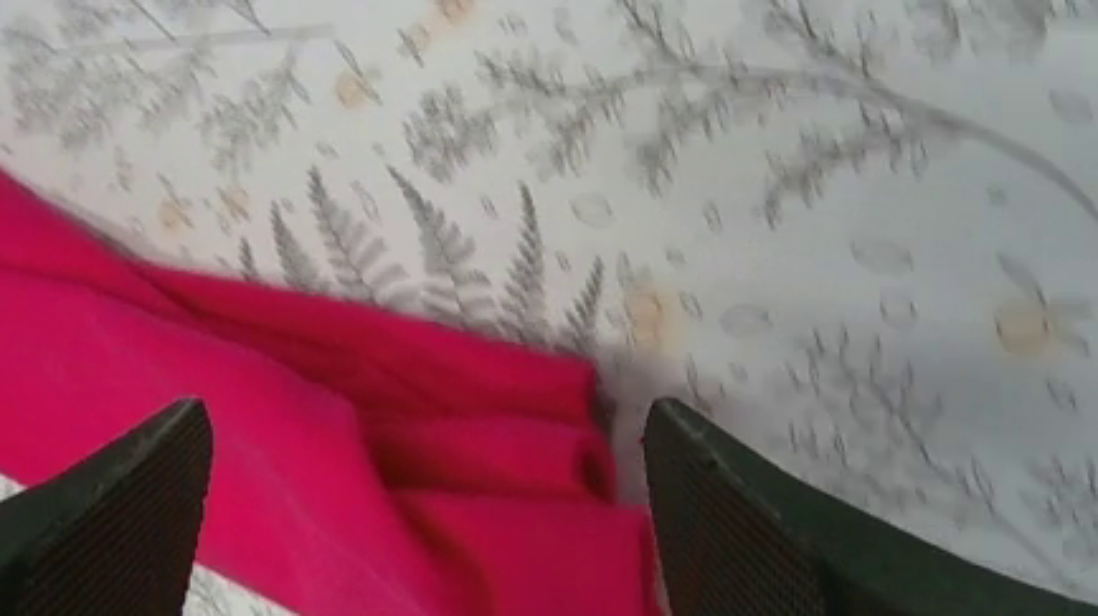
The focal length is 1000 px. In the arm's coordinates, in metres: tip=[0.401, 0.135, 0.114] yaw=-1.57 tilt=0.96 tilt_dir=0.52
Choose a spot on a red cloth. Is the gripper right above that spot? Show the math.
Red cloth: at (414, 490)
Spot straight below the gripper: (685, 347)
Error right in the image ≈ -0.054 m
Error up in the image ≈ -0.035 m
Image right, in the arm's axes = (cos(yaw), sin(yaw)) = (cos(-1.57), sin(-1.57)) = (0.001, -1.000)
Image up, in the arm's axes = (-sin(yaw), cos(yaw)) = (1.000, 0.001)
Move = error right × image right + error up × image up = -0.054 × (0.001, -1.000) + (-0.035) × (1.000, 0.001) = (-0.035, 0.054) m
Target = tip + move = (0.401, 0.135) + (-0.035, 0.054) = (0.366, 0.189) m
Length of the move = √((-0.035)² + 0.054²) = 0.064 m
Lined up (within 0.02 m)? 0.064 ≥ 0.02, so no
